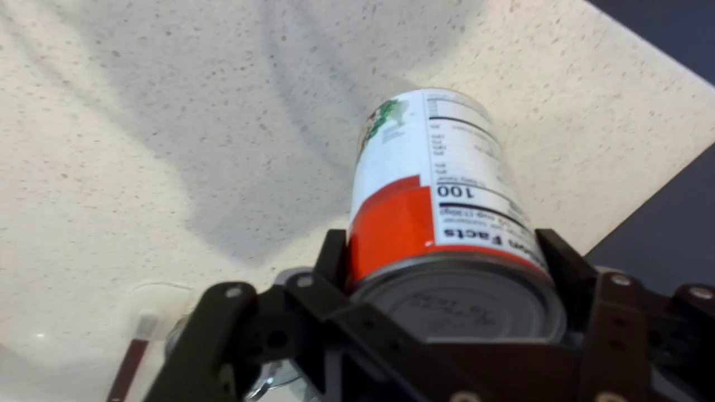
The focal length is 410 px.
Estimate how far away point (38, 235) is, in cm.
33.7
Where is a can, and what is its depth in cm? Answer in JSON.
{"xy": [450, 271], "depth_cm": 12.1}
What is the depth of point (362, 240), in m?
0.139
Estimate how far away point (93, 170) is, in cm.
30.4
